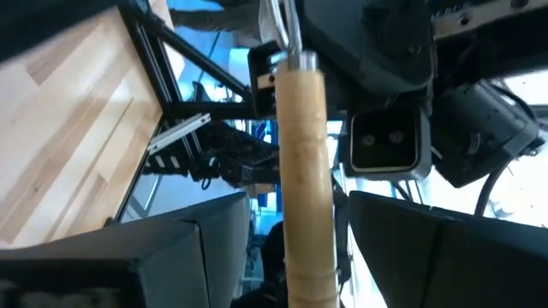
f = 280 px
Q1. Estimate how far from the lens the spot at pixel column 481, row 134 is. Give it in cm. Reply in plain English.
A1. 17.9 cm from the camera.

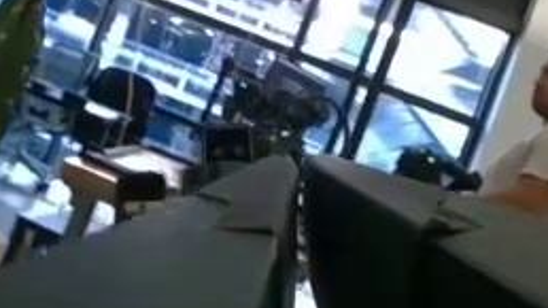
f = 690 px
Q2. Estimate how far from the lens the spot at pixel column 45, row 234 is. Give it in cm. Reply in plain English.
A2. 253.6 cm from the camera.

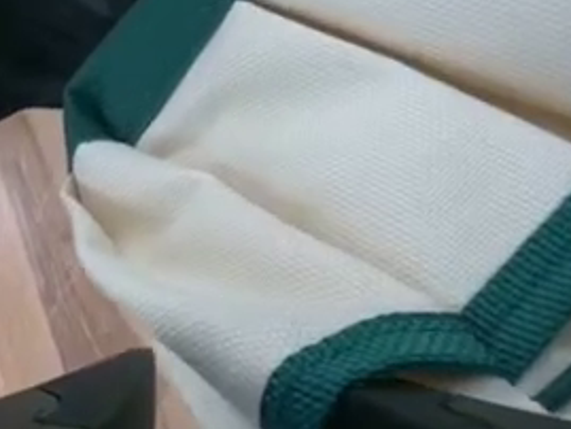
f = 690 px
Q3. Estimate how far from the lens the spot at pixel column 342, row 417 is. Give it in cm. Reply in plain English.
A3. 7.9 cm from the camera.

